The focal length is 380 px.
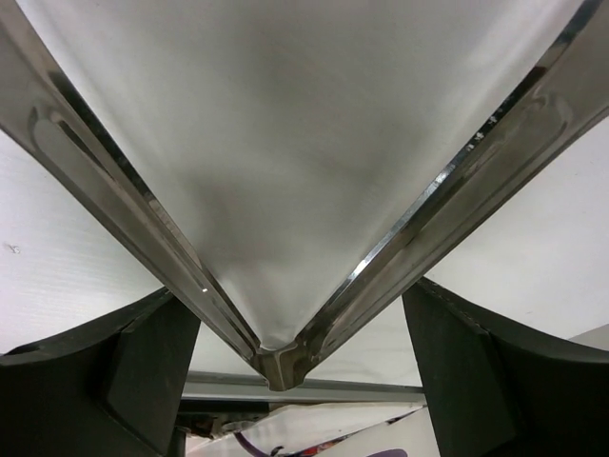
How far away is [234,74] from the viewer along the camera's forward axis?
3.28 inches

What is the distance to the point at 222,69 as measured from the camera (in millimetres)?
82

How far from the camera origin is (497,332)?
0.08m

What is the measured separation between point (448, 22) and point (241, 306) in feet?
0.44

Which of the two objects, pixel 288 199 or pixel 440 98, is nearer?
pixel 440 98

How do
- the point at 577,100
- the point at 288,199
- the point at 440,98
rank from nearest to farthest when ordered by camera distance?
1. the point at 577,100
2. the point at 440,98
3. the point at 288,199

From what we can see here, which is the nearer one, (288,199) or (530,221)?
(288,199)

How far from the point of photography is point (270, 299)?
0.550 feet

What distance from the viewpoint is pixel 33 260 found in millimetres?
124

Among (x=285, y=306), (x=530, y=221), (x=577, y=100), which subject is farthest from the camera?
(x=285, y=306)

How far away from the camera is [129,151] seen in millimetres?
95

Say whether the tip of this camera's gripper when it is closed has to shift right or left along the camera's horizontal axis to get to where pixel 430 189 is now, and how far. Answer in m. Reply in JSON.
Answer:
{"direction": "right", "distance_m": 0.043}

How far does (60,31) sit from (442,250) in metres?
0.10

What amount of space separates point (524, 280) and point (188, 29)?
196 millimetres

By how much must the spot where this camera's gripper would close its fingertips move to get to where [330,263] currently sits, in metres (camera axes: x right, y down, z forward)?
(0.012, -0.006, 0.002)

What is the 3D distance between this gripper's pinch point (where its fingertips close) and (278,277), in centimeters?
1.1

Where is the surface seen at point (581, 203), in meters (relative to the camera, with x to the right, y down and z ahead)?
(0.110, -0.009, 0.145)

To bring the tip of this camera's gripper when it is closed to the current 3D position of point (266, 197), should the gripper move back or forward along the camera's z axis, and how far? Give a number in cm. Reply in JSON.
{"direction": "back", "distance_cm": 3.3}

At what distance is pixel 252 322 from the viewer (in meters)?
0.18

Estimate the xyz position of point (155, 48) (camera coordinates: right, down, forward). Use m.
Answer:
(-0.030, -0.037, 0.076)

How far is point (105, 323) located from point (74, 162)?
4.2 cm

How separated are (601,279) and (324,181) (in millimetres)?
193

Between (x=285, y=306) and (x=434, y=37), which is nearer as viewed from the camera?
(x=434, y=37)

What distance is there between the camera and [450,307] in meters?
0.10

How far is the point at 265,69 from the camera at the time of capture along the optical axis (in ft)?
0.27

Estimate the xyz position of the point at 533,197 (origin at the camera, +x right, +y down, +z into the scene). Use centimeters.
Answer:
(8.6, -1.1, 13.7)

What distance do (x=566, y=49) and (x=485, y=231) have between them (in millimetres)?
82
